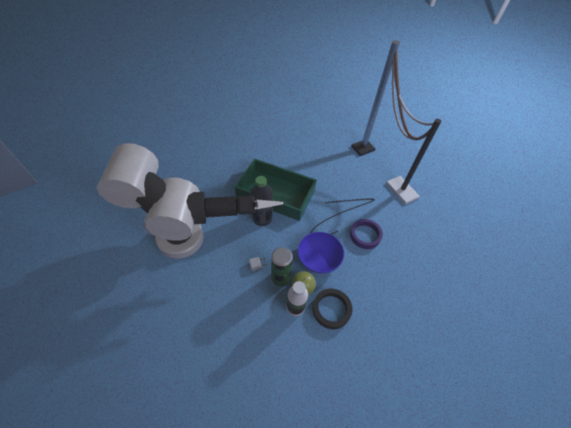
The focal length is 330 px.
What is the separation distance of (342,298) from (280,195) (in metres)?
0.401

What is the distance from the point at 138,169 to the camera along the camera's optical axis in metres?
0.717

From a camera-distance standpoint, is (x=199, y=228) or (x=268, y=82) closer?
(x=199, y=228)

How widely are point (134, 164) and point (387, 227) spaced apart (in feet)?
2.440

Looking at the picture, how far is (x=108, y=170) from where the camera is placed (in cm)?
70.1

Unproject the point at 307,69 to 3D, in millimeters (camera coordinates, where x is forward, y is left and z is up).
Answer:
(1538, -106, 684)

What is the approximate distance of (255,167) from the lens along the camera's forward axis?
1.136 meters

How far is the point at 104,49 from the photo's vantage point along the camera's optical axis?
1573 millimetres

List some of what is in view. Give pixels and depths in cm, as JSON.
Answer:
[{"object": "bowl", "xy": [320, 252], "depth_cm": 96.6}, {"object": "bottle", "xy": [262, 194], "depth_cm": 90.4}]

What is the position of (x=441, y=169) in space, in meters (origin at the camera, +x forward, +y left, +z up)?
(1.190, -0.571, 0.163)

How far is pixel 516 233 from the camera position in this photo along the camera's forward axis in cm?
103.7

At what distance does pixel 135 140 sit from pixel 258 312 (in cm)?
81.0

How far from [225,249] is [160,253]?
188 millimetres

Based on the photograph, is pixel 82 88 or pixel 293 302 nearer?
pixel 293 302

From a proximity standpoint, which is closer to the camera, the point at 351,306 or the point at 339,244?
the point at 351,306

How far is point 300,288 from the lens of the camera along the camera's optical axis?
0.759m

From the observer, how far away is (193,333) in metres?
0.822

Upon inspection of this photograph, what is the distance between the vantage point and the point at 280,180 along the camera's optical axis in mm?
1125
